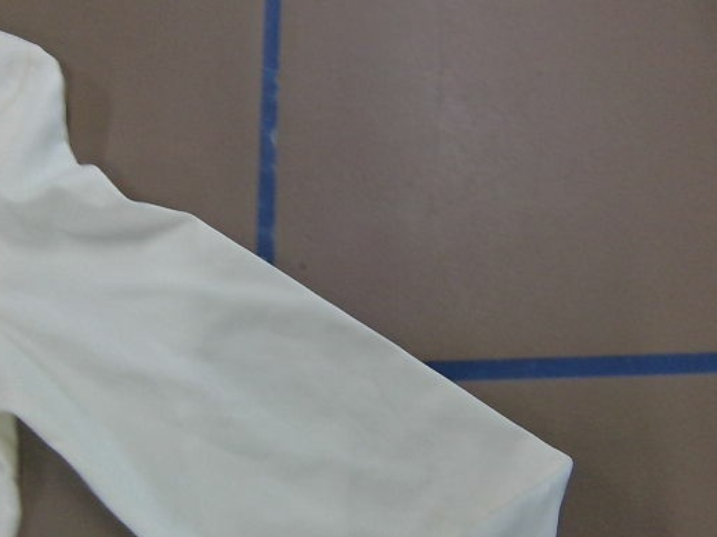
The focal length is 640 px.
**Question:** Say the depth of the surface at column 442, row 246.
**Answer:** I'd estimate 33.4 centimetres.

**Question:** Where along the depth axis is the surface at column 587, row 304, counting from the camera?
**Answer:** About 31.8 centimetres.

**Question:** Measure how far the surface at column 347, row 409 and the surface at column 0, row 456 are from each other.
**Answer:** Just about 17.6 centimetres.

